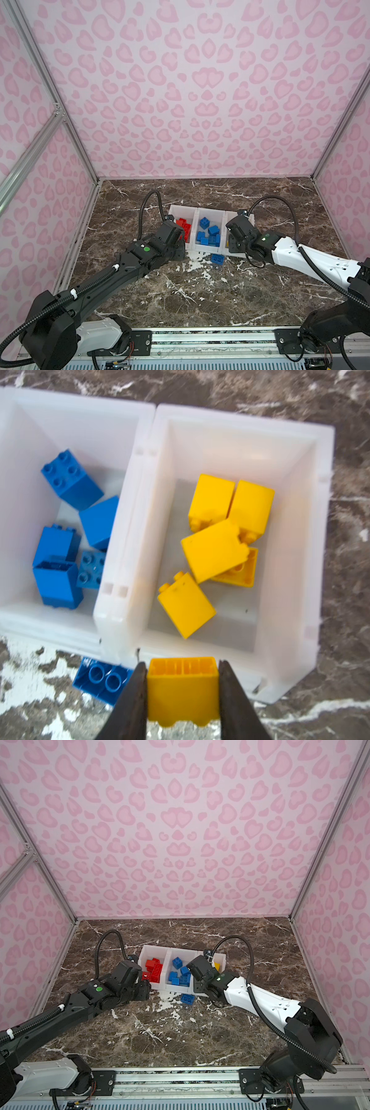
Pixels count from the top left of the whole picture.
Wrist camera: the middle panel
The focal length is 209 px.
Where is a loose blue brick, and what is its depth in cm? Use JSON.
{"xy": [102, 678], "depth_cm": 17.5}
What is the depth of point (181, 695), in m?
0.088
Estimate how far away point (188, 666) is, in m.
0.094
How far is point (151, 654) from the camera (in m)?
0.152
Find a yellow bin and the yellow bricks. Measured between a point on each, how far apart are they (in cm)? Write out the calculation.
Yellow bin: pixel (321, 530), depth ≈ 12.6 cm
Yellow bricks: pixel (216, 549), depth ≈ 14.8 cm
Offset in the image plane ≈ 6.0 cm
Depth offset = 14.8 − 12.6 = 2.2 cm
Straight-line distance = √(offset in the image plane² + depth offset²) = √(6.0² + 2.2²) = 6.4 cm
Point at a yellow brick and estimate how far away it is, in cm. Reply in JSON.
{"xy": [182, 689], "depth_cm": 8.8}
